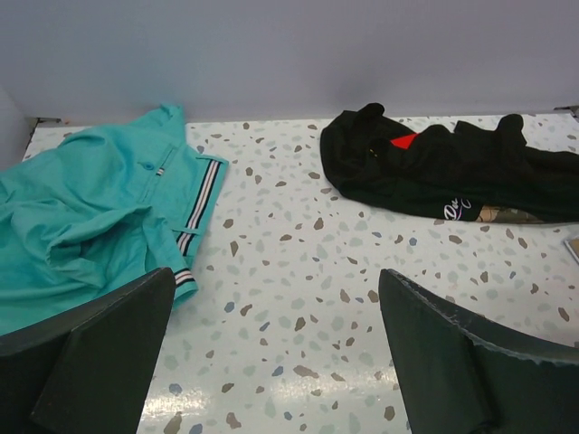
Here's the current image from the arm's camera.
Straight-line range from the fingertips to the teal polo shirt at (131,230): 0.377 m.
